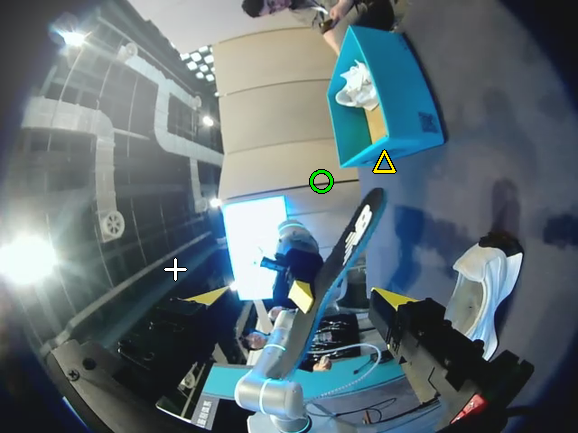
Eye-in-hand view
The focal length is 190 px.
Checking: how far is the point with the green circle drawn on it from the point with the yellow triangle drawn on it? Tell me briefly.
Roughly 54.5 in.
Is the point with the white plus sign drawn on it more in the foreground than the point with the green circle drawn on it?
no
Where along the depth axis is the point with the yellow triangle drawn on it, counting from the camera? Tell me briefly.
That's 20.9 in.
